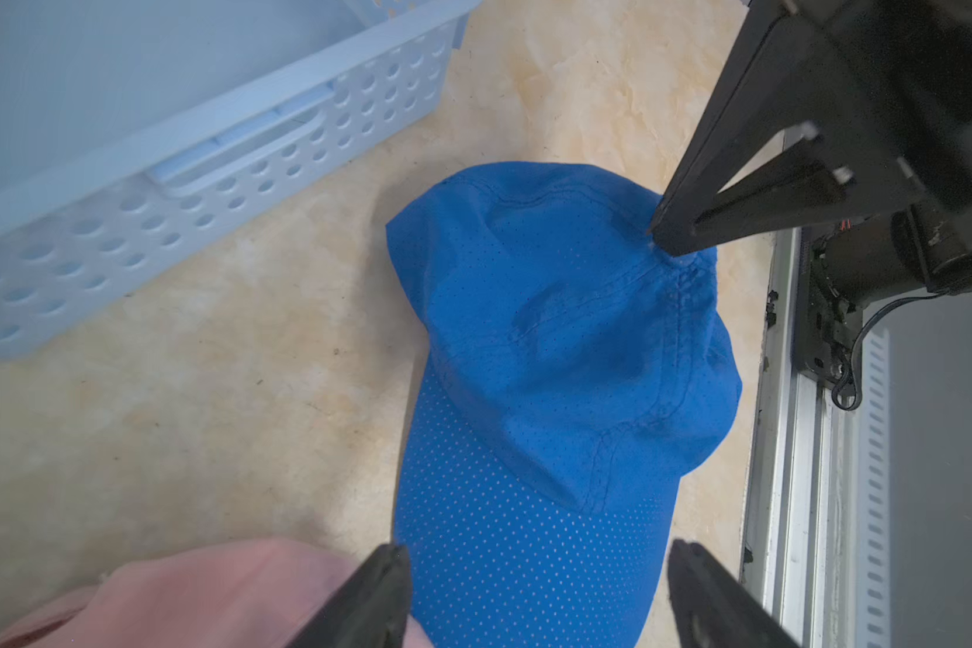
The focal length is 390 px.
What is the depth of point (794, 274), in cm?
33.6
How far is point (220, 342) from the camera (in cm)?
17.7
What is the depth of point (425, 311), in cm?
15.8
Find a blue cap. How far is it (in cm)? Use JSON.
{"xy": [579, 394], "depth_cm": 14.4}
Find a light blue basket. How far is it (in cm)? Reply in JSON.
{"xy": [166, 93], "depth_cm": 18.7}
